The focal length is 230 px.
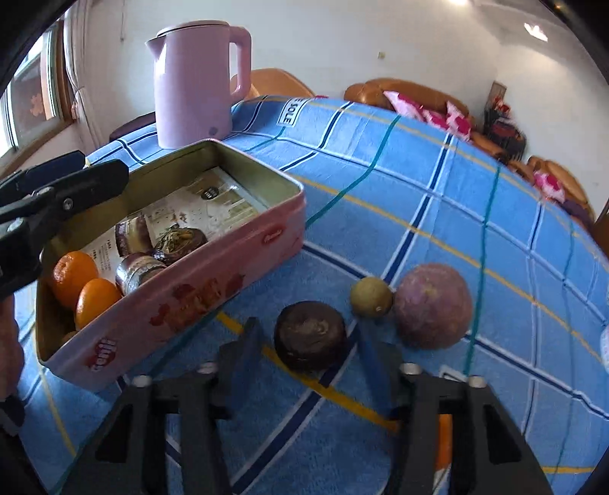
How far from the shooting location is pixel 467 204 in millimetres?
225

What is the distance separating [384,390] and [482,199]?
0.871 feet

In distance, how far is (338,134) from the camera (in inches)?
11.14

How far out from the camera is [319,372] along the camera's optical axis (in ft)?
0.38

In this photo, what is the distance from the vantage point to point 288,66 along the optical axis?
5.182 ft

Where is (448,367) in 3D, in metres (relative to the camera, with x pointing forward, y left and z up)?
(0.115, -0.088, -0.065)

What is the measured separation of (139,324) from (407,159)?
0.31 meters

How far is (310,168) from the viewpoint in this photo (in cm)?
25.8

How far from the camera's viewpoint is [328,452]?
0.09 meters

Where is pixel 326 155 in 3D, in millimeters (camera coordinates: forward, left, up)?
(284, -25, 139)

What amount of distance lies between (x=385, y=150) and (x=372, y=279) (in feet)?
0.69

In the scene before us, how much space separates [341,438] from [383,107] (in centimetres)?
236.1

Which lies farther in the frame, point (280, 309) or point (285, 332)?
point (280, 309)

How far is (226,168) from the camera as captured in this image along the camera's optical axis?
0.710 ft

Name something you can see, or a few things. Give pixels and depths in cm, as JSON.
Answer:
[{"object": "dark fruit", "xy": [310, 335], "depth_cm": 10.7}, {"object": "tablecloth", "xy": [419, 171], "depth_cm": 24.6}]

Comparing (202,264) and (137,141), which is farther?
(137,141)

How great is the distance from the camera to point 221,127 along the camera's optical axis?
0.32m

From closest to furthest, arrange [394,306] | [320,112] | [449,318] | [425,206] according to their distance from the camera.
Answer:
1. [449,318]
2. [394,306]
3. [425,206]
4. [320,112]
